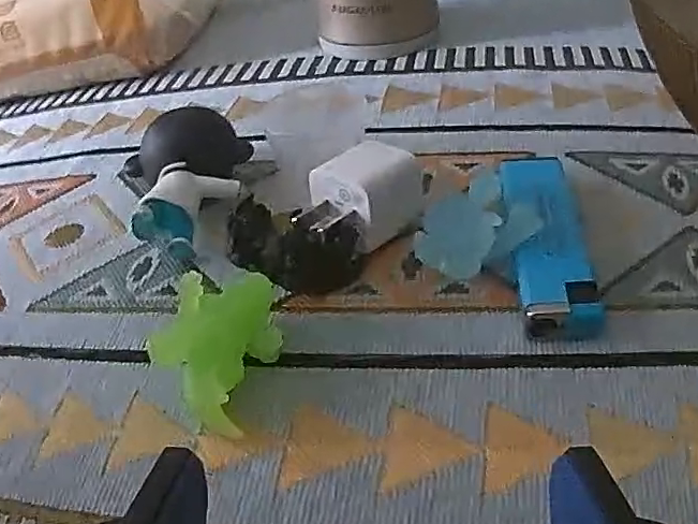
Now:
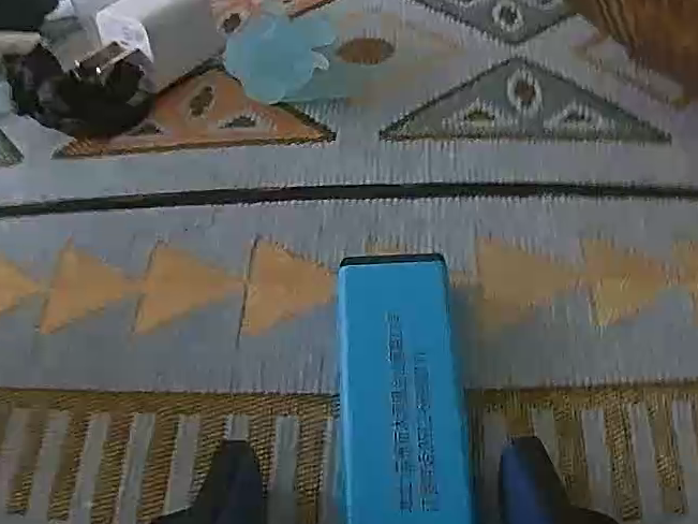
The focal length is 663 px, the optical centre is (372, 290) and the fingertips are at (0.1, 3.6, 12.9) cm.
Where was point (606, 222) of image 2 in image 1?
out of view
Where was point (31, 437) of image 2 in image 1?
out of view
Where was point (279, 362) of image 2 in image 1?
[521, 519]
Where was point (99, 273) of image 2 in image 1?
[337, 431]
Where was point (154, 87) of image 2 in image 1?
[366, 248]
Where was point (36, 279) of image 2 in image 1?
[271, 432]
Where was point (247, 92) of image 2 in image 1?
[452, 257]
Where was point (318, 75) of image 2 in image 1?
[520, 243]
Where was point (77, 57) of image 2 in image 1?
[289, 211]
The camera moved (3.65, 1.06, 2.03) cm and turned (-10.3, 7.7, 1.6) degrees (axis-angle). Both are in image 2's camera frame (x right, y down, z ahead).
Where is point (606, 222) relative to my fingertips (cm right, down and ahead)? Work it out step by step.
In image 1: out of view, so can't triangulate
Depth by eye ≈ 16.3 cm
Right of the camera ≈ 6.0 cm
Down from the camera ≈ -1.7 cm
Offset = (right, down, depth) − fingertips = (6.0, -1.7, 16.3) − (0.1, 3.6, 12.9) = (5.9, -5.3, 3.4) cm
Is that point where the fingertips would close? no
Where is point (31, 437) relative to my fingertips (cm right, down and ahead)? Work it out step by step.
In image 1: out of view, so can't triangulate
Depth by eye ≈ 13.2 cm
Right of the camera ≈ -7.6 cm
Down from the camera ≈ 3.3 cm
Offset = (right, down, depth) − fingertips = (-7.6, 3.3, 13.2) − (0.1, 3.6, 12.9) = (-7.7, -0.3, 0.3) cm
Is that point where the fingertips would close? no
